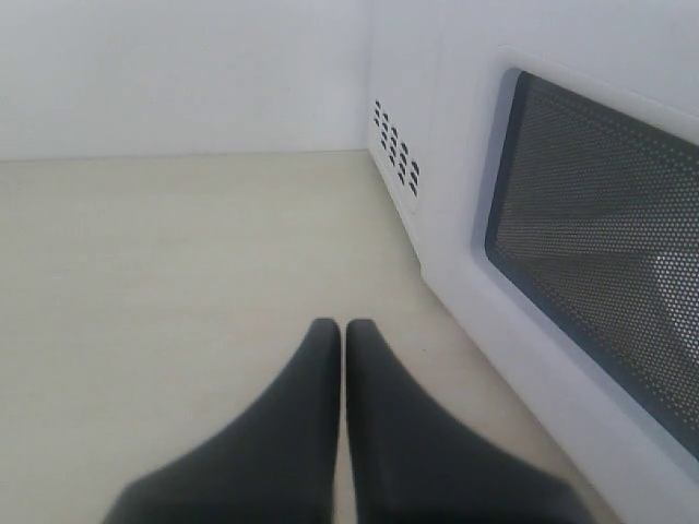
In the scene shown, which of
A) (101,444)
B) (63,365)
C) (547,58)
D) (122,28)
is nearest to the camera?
(547,58)

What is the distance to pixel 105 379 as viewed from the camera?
36.4 centimetres

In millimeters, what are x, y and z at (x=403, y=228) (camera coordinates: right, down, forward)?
(57, -9, 545)

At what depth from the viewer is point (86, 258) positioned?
1.586ft

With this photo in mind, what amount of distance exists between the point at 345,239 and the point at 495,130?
23.0cm

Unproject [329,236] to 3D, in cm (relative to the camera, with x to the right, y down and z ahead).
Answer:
(-1.8, -0.1, 52.9)

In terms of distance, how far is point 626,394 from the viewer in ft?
0.87

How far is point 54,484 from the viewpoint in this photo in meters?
0.30

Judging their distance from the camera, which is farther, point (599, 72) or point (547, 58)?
point (547, 58)

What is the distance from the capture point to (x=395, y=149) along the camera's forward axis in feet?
1.75

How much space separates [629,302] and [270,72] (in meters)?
0.49

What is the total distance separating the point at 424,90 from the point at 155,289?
27.5 cm

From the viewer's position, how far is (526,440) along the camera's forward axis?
0.33 meters

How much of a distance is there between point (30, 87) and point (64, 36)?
72mm

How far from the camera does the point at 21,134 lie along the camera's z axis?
0.61 metres

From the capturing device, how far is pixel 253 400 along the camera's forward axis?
0.35 meters

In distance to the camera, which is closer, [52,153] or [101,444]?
[101,444]

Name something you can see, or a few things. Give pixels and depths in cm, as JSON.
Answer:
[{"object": "door", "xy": [595, 263], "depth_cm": 26.8}]
